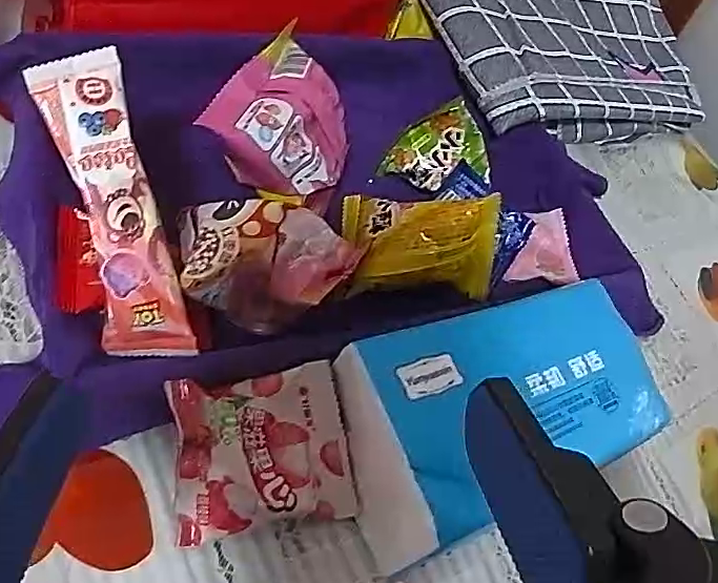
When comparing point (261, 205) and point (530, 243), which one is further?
point (530, 243)

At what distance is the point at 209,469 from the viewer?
233mm

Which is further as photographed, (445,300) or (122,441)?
(445,300)

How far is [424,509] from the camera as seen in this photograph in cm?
22.3

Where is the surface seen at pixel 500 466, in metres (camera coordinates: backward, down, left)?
(-0.103, 0.029, -0.024)

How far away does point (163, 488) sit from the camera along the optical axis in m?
0.244

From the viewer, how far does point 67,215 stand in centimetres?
25.6

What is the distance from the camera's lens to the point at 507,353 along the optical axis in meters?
0.270

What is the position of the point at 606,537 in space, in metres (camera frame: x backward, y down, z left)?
(-0.078, 0.033, -0.034)

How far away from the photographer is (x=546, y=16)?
48.6 centimetres

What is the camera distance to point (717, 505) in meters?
0.344

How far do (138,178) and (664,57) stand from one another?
56.7 cm

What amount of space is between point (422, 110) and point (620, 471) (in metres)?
0.269

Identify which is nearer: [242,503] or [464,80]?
[242,503]

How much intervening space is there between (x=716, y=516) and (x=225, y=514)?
29.7 cm

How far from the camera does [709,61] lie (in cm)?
69.5

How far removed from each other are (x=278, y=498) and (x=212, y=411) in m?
0.043
